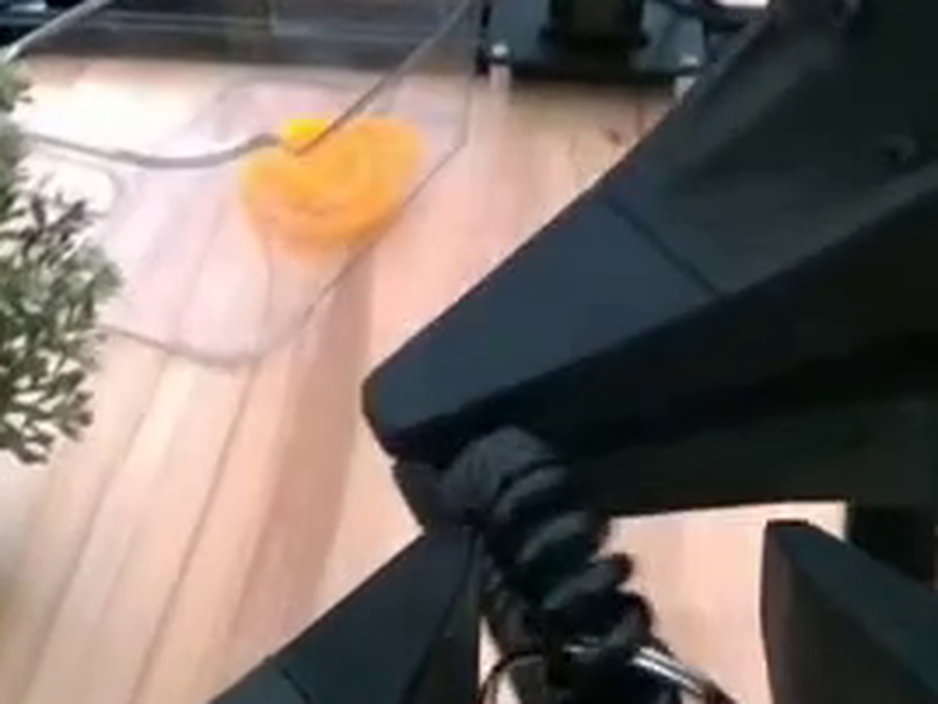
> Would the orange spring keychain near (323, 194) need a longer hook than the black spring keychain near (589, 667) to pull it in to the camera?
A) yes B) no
A
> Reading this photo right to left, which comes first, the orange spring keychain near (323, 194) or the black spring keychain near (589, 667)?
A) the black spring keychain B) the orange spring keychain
A
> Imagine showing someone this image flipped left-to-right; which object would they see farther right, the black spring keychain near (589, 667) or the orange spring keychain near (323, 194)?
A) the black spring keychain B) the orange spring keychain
B
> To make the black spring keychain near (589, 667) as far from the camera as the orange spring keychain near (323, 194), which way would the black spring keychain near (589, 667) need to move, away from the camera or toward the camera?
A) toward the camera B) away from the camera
B
